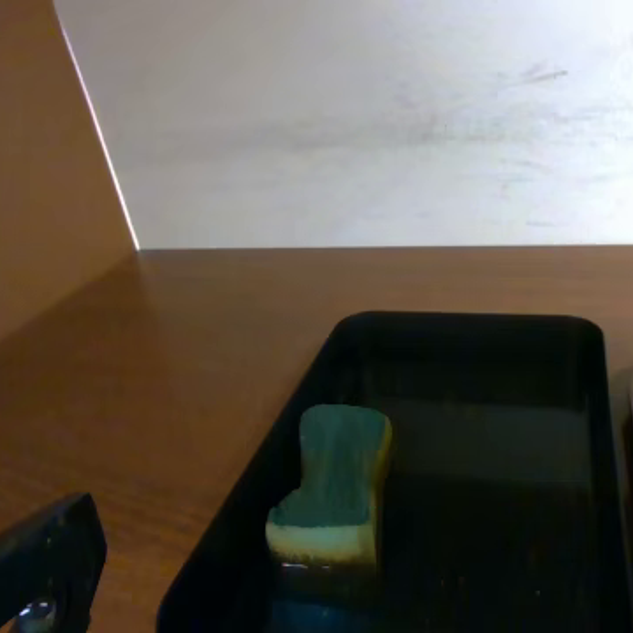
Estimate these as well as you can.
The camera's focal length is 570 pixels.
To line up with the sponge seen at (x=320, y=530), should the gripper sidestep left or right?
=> left
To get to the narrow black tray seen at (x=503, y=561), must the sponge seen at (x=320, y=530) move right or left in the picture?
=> right
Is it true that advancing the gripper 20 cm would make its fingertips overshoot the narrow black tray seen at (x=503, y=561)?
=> yes
